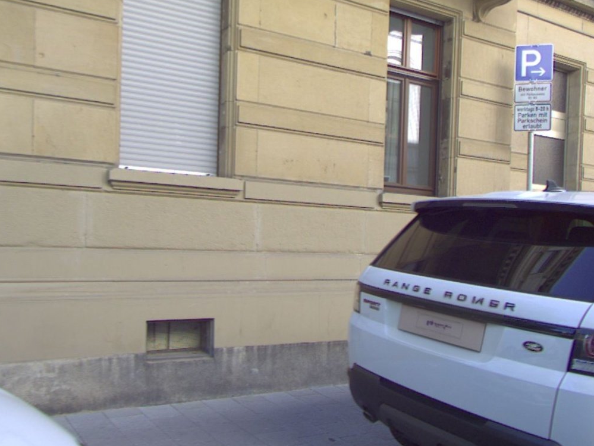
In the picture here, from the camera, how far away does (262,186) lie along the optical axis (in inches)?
221

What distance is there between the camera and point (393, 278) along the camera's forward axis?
323cm

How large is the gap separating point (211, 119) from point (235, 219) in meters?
0.95

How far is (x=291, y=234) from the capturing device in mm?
5881

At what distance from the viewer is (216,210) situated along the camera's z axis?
17.7 feet

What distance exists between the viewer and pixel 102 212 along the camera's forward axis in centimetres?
477

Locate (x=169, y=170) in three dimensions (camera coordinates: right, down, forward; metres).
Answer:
(-1.11, -0.44, 5.03)

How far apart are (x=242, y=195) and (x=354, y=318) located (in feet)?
7.79

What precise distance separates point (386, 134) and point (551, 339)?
5.50 m

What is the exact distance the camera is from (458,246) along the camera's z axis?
120 inches

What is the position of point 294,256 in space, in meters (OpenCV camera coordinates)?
(-0.04, 0.33, 5.82)

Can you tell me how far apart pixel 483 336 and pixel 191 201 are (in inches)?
123

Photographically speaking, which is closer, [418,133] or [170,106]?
[170,106]

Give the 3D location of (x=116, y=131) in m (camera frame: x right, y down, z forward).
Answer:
(-1.59, -0.78, 5.06)

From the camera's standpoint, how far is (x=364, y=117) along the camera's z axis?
6.45 metres

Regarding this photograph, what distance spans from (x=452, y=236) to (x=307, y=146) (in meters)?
2.97

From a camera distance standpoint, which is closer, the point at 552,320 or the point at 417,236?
the point at 552,320

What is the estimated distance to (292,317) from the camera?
5678 millimetres

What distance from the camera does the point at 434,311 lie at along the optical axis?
9.65 feet

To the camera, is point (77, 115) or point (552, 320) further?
point (77, 115)

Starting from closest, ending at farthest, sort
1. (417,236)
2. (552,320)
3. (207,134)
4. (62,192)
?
(552,320), (417,236), (62,192), (207,134)

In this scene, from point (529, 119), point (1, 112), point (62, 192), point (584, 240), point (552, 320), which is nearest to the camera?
point (552, 320)

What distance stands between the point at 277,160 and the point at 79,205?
1.99m
